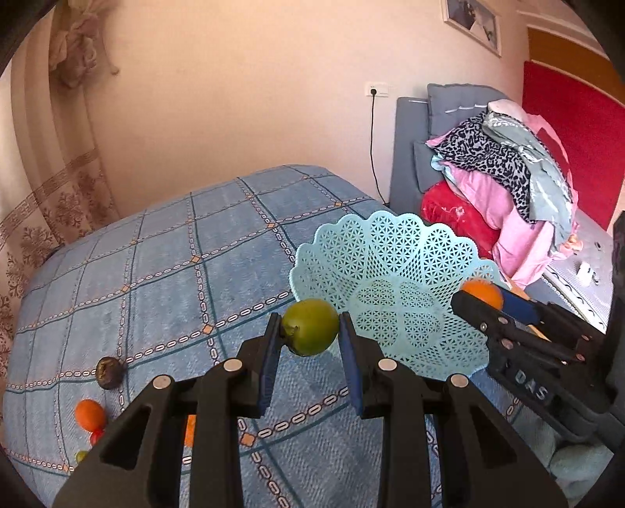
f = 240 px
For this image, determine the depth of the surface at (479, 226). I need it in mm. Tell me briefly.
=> Maybe 1038 mm.
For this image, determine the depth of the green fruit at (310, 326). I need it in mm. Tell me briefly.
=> Maybe 107 mm.
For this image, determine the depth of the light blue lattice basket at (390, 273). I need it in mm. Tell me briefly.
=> Maybe 277 mm.
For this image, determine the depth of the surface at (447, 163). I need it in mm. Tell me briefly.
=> Maybe 1147 mm.
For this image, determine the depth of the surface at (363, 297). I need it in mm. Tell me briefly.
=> Maybe 251 mm.
